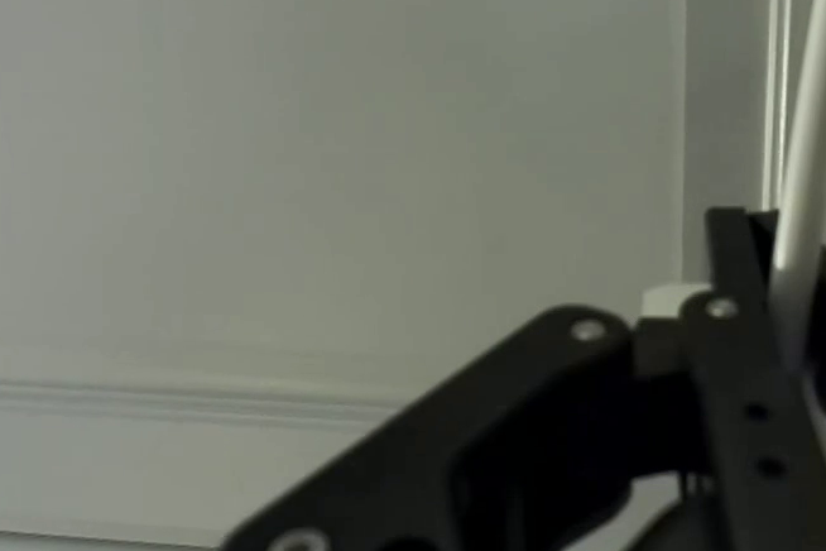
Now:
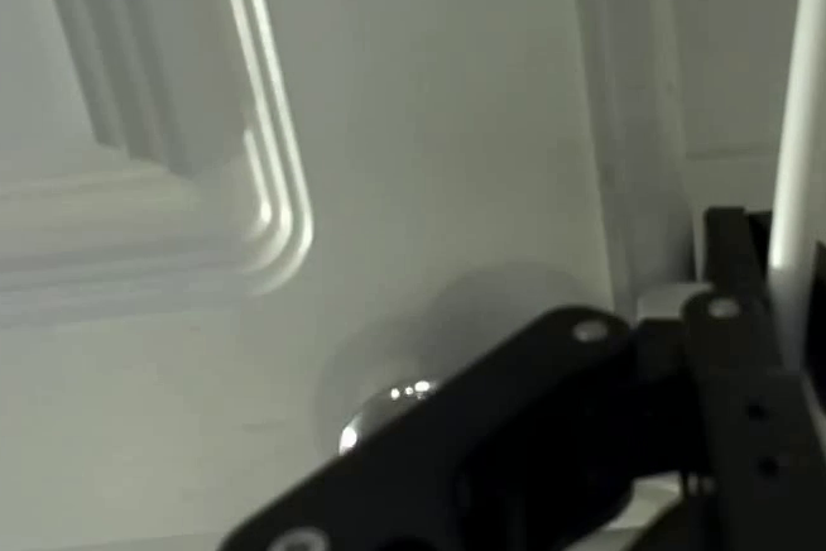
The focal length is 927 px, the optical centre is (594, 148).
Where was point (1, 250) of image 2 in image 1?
hidden
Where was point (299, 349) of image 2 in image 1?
hidden
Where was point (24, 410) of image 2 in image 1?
hidden
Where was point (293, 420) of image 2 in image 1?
hidden
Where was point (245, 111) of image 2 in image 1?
hidden
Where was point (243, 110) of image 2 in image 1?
hidden
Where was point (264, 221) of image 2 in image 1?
hidden
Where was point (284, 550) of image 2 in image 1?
on the gripper
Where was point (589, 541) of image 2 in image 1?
on the gripper
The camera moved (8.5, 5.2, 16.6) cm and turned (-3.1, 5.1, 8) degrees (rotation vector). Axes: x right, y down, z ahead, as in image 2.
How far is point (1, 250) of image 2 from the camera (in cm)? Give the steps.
In image 1: hidden, so can't triangulate
Depth: about 15.4 cm
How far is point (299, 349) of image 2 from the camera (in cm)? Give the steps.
In image 1: hidden, so can't triangulate
Depth: about 15.6 cm
